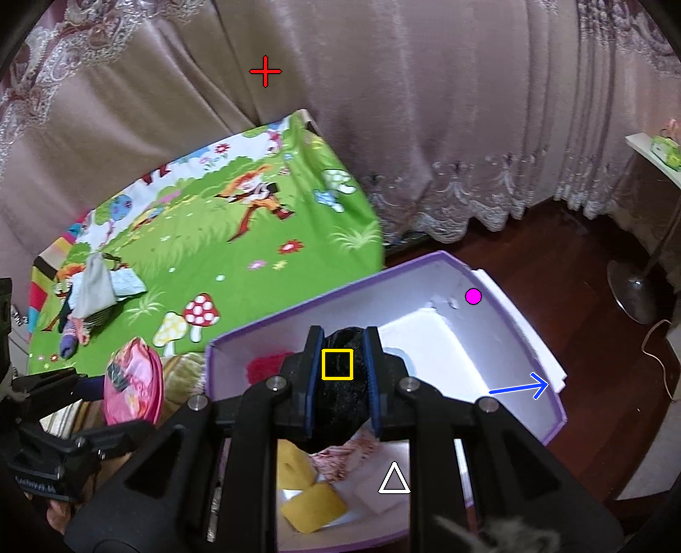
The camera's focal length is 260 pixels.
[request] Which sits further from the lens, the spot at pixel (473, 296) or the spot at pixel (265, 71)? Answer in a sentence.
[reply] The spot at pixel (265, 71), it's more distant.
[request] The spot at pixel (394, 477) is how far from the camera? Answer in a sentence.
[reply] The camera is 8 inches from the spot at pixel (394, 477).
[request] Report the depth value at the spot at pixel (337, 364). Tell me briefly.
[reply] Close to 4 inches.
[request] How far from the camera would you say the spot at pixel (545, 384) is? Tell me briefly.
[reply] Close to 7 inches.
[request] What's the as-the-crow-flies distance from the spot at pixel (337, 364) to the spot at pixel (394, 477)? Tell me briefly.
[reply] About 9 inches, straight-line.
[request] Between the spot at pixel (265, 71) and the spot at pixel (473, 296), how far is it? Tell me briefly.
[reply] Straight line: 27 inches.
